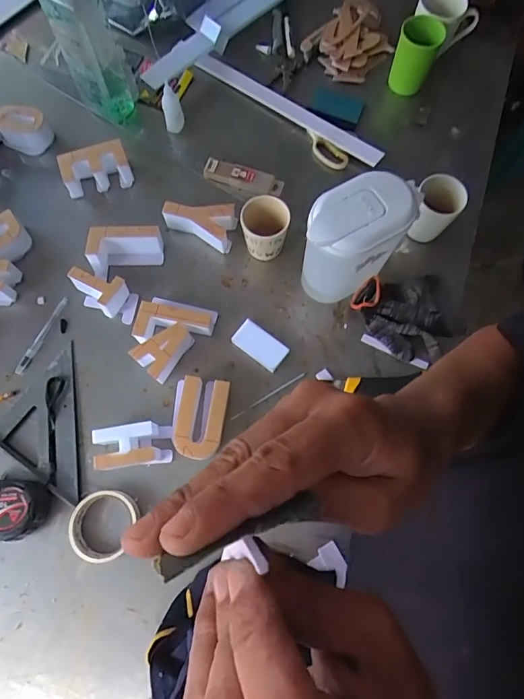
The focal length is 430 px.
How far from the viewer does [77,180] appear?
764 mm

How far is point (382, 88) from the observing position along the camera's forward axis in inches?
34.37

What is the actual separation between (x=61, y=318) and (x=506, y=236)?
148.7cm

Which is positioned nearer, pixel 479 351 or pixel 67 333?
pixel 479 351

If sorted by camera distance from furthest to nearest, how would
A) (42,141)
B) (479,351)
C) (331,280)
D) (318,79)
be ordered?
(318,79) → (42,141) → (331,280) → (479,351)

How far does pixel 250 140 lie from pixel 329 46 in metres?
0.281

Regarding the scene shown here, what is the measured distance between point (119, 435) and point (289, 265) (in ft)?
1.249

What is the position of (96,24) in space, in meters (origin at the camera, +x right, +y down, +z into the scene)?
(-0.268, -0.527, 0.700)

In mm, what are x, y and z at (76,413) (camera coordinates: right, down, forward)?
(-281, 98, 655)

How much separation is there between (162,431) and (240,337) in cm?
18.4

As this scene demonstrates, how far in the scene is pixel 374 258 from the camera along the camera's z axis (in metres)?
0.589

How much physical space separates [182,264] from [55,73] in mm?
531

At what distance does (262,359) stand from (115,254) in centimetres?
31.2

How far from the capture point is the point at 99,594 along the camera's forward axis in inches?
22.78

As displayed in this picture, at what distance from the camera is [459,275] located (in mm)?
723

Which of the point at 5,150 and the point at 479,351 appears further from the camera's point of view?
the point at 5,150

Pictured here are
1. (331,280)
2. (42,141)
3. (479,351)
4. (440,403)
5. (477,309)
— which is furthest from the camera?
(477,309)

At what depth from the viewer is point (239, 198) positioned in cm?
78.8

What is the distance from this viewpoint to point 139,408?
2.158 feet

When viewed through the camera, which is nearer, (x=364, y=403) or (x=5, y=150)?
(x=364, y=403)

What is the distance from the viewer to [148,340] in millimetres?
645

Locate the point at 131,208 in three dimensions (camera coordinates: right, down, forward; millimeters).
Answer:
(-248, -268, 818)

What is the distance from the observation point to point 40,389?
0.665 metres
